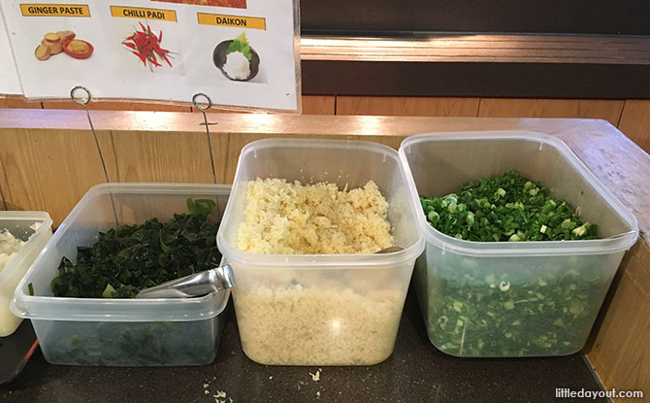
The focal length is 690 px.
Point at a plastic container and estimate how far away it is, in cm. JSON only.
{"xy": [512, 271], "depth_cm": 62.4}
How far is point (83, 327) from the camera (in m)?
0.649
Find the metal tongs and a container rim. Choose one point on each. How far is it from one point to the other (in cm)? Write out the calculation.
Metal tongs: at (192, 285), depth ~ 64.6 cm
Container rim: at (521, 247), depth ~ 61.0 cm
Gap across the image ~ 30.2 cm
Depth gap = 64.6 - 61.0 = 3.6 cm
Distance = sqrt(gap across the image**2 + depth gap**2) = sqrt(30.2**2 + 3.6**2) = 30.4 cm
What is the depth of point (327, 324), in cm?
64.5
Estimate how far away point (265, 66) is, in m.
0.671
